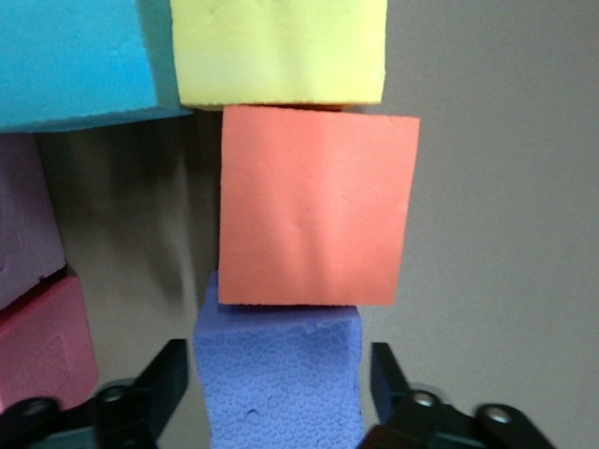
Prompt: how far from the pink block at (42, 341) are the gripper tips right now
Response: ~0.096 m.

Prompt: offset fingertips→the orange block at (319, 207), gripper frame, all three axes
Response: Right: 0.016 m / up: 0.073 m / back: 0.050 m.

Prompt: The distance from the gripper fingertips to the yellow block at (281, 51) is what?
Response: ~0.129 m.

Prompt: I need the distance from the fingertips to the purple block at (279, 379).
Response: ~0.040 m.

